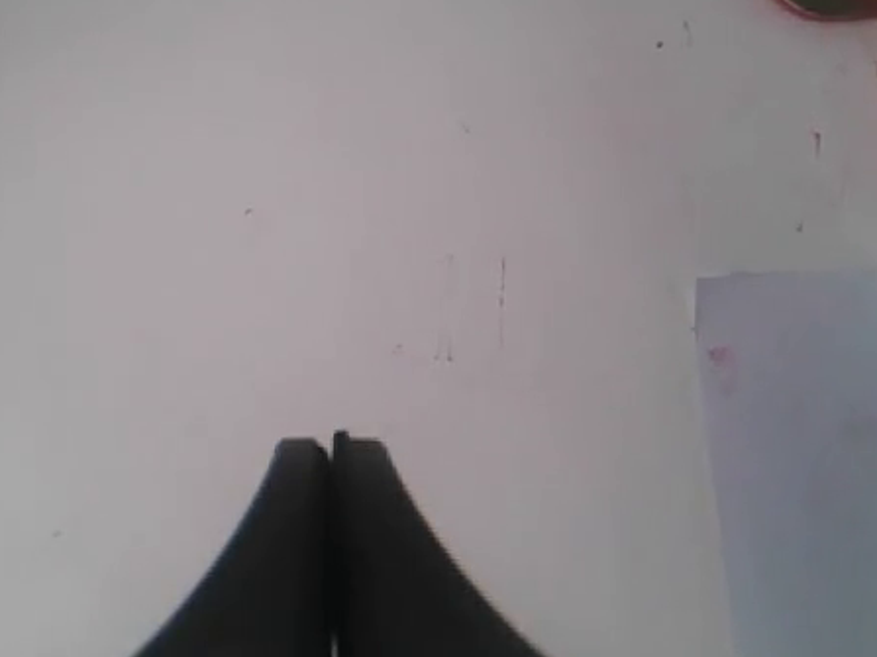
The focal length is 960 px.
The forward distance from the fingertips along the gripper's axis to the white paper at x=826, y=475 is 18.5 cm.
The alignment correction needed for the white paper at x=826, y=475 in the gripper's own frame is 17.4 cm to the right and 11.7 cm down.
